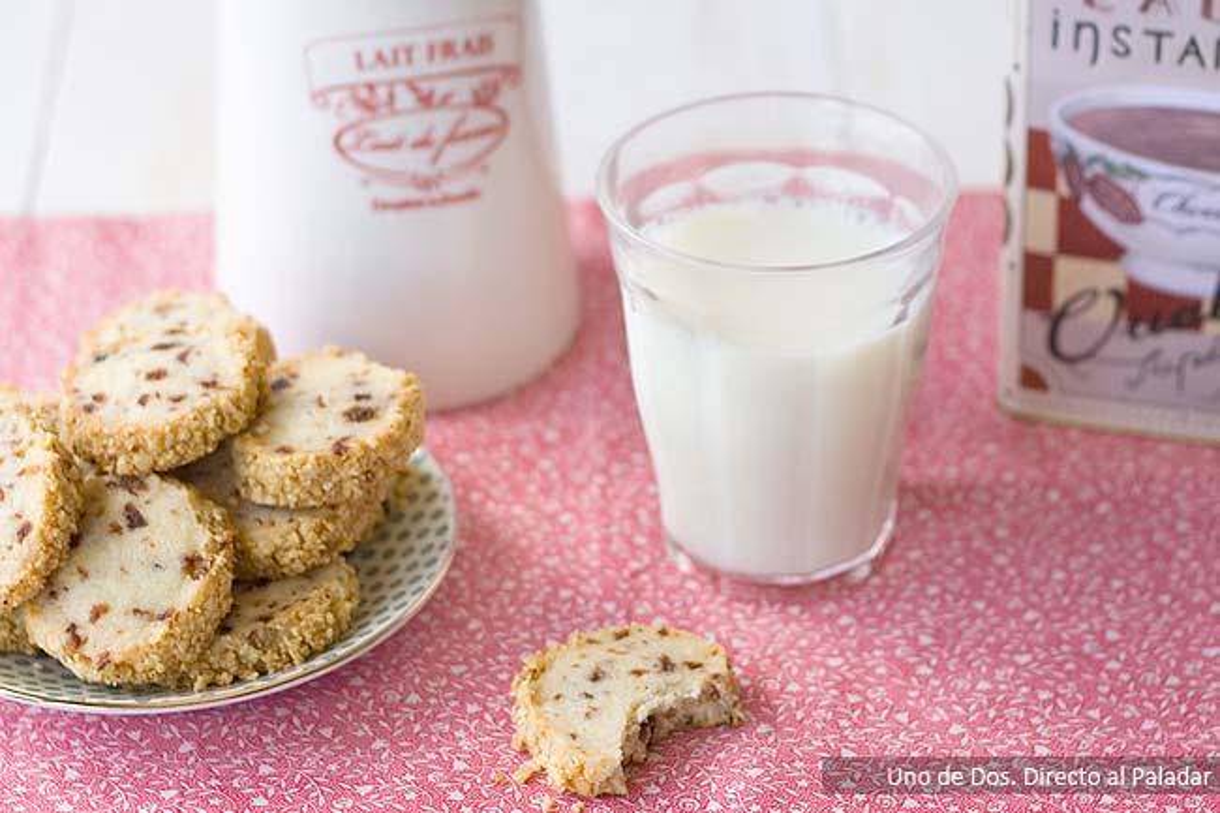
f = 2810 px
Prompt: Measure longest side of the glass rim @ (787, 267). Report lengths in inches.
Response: 3.0 in

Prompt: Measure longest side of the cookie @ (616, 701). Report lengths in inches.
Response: 1.8 in

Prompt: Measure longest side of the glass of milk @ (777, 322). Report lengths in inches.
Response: 4.1 in

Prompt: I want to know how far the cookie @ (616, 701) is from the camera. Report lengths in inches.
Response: 22.3 in

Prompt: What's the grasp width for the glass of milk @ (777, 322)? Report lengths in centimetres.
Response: 6.5 cm

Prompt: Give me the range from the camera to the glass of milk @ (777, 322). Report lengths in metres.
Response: 0.577 m

